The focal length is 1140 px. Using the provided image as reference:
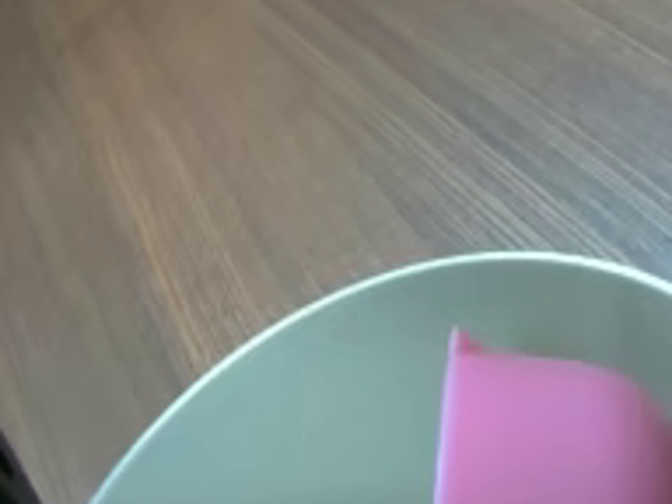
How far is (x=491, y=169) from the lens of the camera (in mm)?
407

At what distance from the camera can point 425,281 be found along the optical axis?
241 millimetres

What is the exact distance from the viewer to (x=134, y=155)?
21.38 inches

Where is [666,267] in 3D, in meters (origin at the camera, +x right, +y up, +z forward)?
(0.101, -0.005, 0.338)

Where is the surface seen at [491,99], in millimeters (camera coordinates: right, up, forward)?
(61, 58, 434)

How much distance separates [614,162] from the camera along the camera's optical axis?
1.240 feet

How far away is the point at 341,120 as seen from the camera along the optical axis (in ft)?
1.556

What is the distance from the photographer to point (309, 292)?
1.367 ft

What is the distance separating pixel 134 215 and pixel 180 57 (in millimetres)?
108

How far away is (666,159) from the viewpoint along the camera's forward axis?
367 millimetres

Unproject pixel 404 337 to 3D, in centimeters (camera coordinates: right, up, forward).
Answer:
(1.6, -1.9, 25.0)

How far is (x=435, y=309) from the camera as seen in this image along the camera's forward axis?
0.800 ft

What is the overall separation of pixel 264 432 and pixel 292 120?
0.827 feet

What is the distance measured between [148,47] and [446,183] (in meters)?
0.248

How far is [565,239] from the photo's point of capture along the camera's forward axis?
14.47 inches
